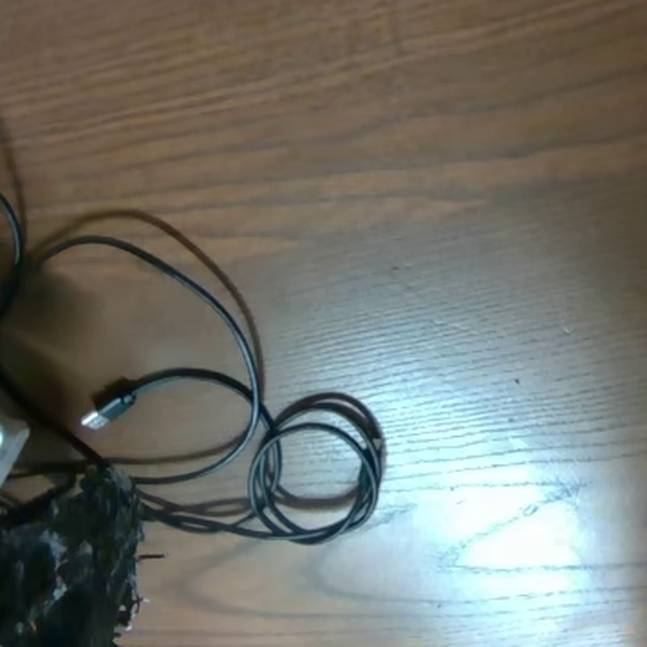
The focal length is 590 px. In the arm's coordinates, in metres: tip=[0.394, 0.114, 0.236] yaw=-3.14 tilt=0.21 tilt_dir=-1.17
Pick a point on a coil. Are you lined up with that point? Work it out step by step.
Coil: at (315, 470)
Spot straight below the gripper: (452, 278)
Error right in the image ≈ -0.084 m
Error up in the image ≈ -0.127 m
Image right, in the arm's axes = (cos(yaw), sin(yaw)) = (cos(-3.14), sin(-3.14)) = (-1.000, -0.002)
Image up, in the arm's axes = (-sin(yaw), cos(yaw)) = (0.002, -1.000)
Move = error right * image right + error up * image up = -0.084 * (-1.000, -0.002) + (-0.127) * (0.002, -1.000) = (0.084, 0.127) m
Target = tip + move = (0.394, 0.114) + (0.084, 0.127) = (0.478, 0.241) m
Length of the move = sqrt(0.084^2 + 0.127^2) = 0.152 m
Lined up (within 0.02 m)? 0.152 >= 0.02, so no
